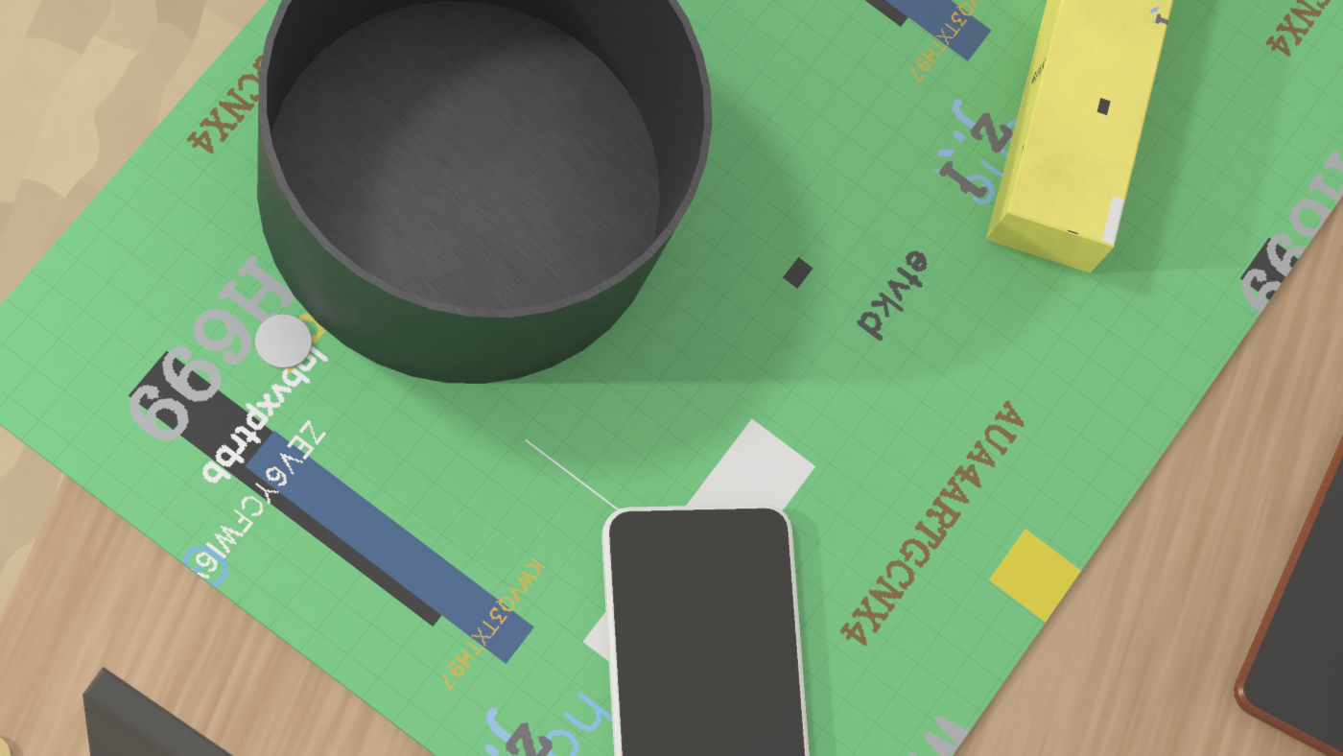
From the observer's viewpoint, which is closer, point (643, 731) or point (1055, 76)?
point (643, 731)

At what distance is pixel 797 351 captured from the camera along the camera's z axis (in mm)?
1221

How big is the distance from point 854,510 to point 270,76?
0.939 feet

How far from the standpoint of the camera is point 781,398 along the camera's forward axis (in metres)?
1.21

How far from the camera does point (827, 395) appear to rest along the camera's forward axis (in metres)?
1.22

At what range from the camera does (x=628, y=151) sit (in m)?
1.23

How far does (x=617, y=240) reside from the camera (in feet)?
4.00

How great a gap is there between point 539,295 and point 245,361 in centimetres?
11.9

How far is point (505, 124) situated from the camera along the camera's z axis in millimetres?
1224

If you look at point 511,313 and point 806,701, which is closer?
point 511,313

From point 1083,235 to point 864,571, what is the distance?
162 mm

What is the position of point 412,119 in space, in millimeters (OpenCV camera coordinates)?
(-104, -104, 1218)

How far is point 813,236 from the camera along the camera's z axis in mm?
1236

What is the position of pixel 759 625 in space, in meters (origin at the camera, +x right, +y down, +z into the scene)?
(0.034, 0.096, 1.177)

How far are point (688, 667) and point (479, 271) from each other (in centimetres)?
17.9

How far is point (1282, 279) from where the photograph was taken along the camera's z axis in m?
1.26

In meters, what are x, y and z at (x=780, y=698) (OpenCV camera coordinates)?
(0.042, 0.124, 1.170)

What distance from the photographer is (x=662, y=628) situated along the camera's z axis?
46.09 inches

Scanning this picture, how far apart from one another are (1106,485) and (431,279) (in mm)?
285

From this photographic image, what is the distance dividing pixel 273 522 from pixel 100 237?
13.3 cm
